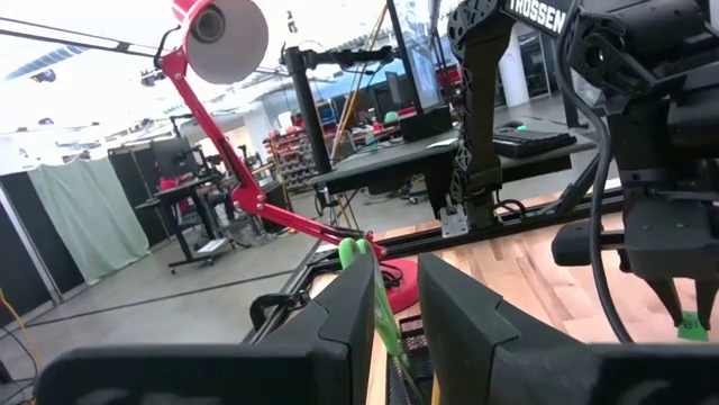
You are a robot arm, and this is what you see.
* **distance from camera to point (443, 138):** 44.8 in
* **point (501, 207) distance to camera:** 30.3 in
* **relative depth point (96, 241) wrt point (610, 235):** 161.7 in
